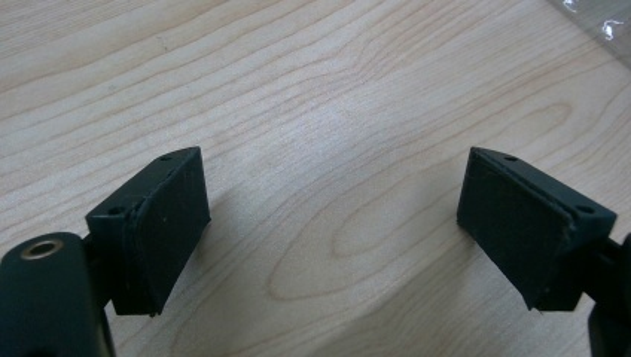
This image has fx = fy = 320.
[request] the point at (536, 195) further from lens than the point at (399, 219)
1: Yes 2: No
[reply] 2: No
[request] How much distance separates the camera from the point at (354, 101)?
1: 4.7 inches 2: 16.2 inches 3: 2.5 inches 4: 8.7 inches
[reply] 1: 4.7 inches
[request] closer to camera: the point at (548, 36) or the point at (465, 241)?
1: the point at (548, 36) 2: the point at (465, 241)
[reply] 2: the point at (465, 241)
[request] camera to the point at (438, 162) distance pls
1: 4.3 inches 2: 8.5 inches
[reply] 1: 4.3 inches
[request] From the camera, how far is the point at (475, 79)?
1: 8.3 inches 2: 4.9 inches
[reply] 2: 4.9 inches
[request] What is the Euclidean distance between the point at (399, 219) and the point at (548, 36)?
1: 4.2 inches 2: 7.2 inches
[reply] 1: 4.2 inches
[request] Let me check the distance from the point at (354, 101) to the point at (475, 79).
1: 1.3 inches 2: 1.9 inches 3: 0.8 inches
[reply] 2: 1.9 inches
